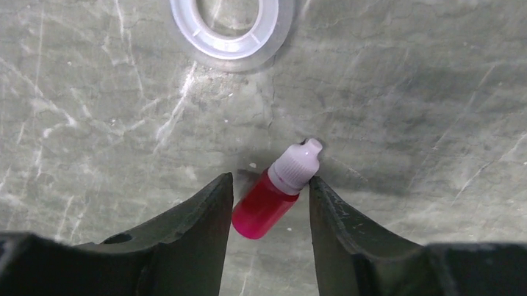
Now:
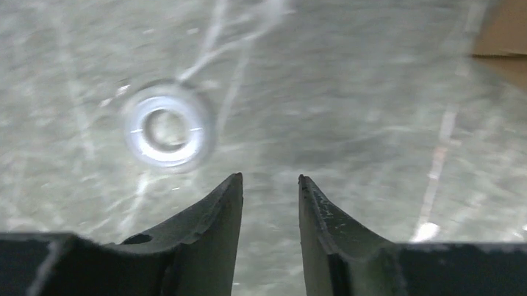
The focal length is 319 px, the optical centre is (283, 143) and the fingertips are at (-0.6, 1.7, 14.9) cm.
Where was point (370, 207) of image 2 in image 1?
[503, 171]
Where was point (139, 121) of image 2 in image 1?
out of view
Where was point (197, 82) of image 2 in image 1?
out of view
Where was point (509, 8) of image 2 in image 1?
out of view
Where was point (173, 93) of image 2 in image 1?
out of view
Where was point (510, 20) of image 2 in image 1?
out of view
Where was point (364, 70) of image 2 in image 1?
out of view
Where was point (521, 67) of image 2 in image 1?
out of view
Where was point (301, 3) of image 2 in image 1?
out of view
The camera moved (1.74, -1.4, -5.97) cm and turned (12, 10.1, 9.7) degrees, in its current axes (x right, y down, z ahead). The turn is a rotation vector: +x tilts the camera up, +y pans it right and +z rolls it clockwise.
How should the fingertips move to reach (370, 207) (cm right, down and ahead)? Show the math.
Match in image 1: (503, 171)
Lens distortion: small
Without the rotation = (503, 171) rotated by (-12, -10.1, -9.7) degrees = (440, 203)
Shift in x = 440 − 370 = 70 px
Pixels from centre = 440 − 283 = 157 px
Depth = (focal length × move right − pixels from centre × move ahead) ÷ shift = (319 × 1.74 − 157 × (-5.97)) ÷ 70 = (555.06 − (-937.29)) ÷ 70 = 1492.35 ÷ 70 = 21.3 cm
Right of the camera = (x − centre x) × depth ÷ focal length = (370 − 283) × 21.3 ÷ 319 = 5.8 cm
Down from the camera = (y − centre y) × depth ÷ focal length = (207 − 143) × 21.3 ÷ 319 = 4.3 cm
Offset = (right, down, depth) − fingertips = (5.8, 4.3, 21.3) − (-0.6, 1.7, 14.9) = (6.4, 2.6, 6.4) cm
Would the fingertips close on that exact spot? no
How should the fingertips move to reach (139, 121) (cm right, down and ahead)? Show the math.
Match in image 1: out of view, so can't triangulate
Depth ≈ 17.8 cm
Right of the camera = (x − centre x) × depth ÷ focal length = (139 − 283) × 17.8 ÷ 319 = -8.0 cm
Down from the camera = (y − centre y) × depth ÷ focal length = (121 − 143) × 17.8 ÷ 319 = -1.2 cm
Offset = (right, down, depth) − fingertips = (-8.0, -1.2, 17.8) − (-0.6, 1.7, 14.9) = (-7.4, -2.9, 2.9) cm
Would the fingertips close on that exact spot? no
